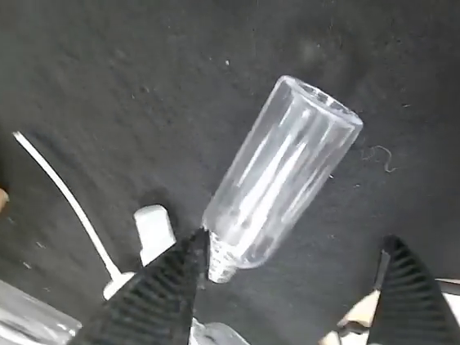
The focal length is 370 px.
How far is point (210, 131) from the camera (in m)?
0.188
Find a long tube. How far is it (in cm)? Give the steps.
Pixel: (70, 199)
Edges: (22, 134), (120, 277)
Size in pixels = √((120 - 22)² + (277 - 134)²) = 173 px
Real size ≈ 9.9 cm
Depth = focal length · real size / size in pixels = 370 · 9.9 / 173 = 21.2 cm
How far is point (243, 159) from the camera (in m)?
0.192
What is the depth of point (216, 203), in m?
0.206
